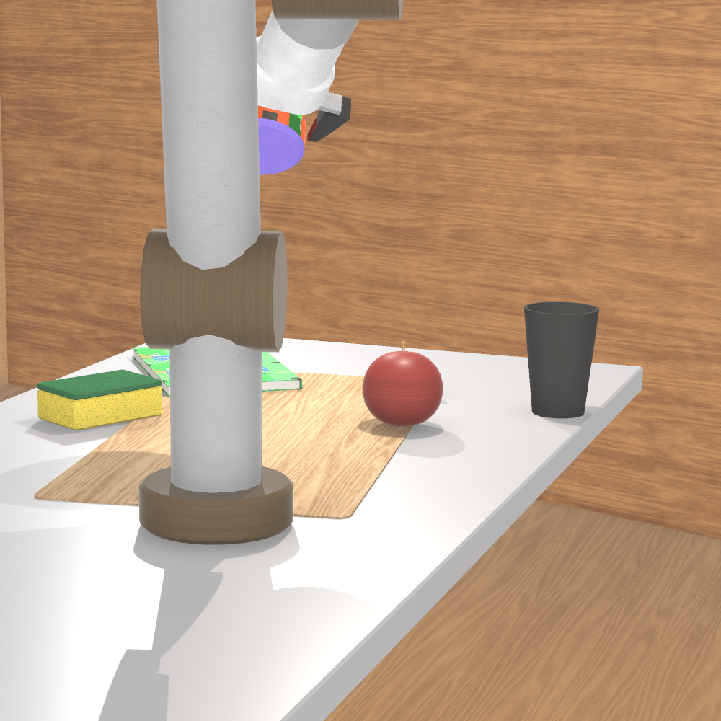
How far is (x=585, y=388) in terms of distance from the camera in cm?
186.1

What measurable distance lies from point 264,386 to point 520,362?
12.96 inches

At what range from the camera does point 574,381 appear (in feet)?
6.063

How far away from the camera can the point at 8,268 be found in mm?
5745

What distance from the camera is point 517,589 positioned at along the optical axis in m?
3.940

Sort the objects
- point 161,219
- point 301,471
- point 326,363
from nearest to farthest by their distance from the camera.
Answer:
point 301,471
point 326,363
point 161,219

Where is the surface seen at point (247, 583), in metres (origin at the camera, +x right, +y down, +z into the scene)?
(-0.081, 0.160, 1.345)

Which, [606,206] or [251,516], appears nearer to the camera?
[251,516]

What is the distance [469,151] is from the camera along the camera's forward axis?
458.7 cm

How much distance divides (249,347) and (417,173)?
130.11 inches

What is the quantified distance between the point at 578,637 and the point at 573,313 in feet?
6.152

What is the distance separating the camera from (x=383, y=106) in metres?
4.733

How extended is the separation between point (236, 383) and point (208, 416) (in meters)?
0.032

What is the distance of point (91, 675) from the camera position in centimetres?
116.6

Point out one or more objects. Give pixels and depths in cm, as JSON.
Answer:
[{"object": "cup", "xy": [559, 356], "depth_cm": 183.8}]

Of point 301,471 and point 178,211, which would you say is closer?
point 178,211

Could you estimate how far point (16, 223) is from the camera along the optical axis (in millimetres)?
5688

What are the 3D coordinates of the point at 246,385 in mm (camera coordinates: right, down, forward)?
(-87, 19, 1436)
